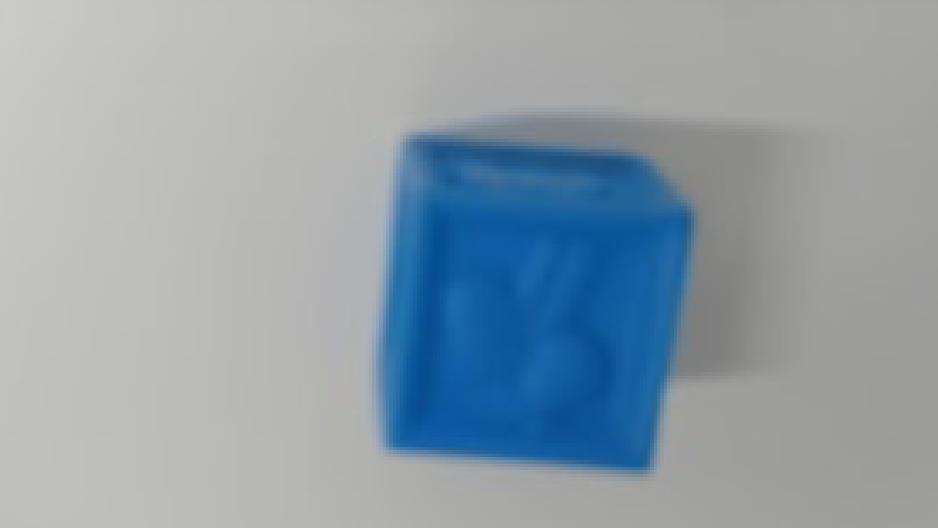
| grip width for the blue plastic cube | 56 millimetres |
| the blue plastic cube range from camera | 329 millimetres |
